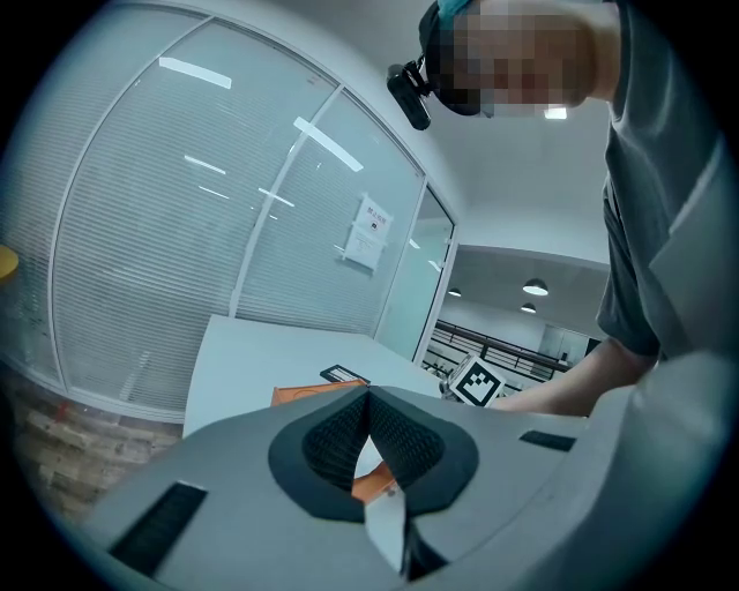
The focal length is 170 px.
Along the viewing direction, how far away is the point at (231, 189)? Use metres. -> About 0.625 m.
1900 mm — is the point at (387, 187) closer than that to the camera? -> Yes.
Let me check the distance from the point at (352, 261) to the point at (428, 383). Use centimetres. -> My estimate is 88.3 cm.
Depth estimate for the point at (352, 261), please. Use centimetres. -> 118.8 cm from the camera.
